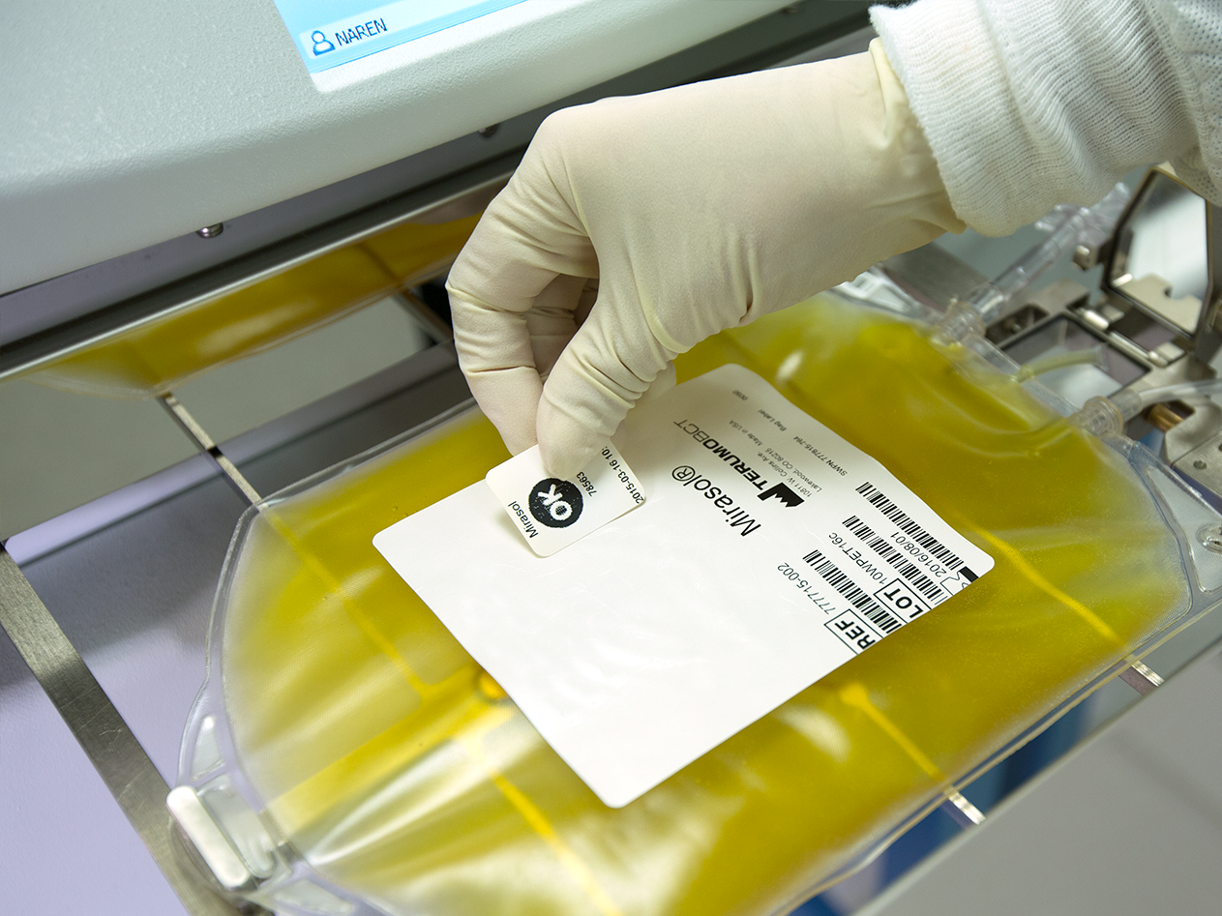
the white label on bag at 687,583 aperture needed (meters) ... 0.09
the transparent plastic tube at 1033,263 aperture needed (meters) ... 0.01
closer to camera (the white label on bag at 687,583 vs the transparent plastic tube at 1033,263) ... white label on bag
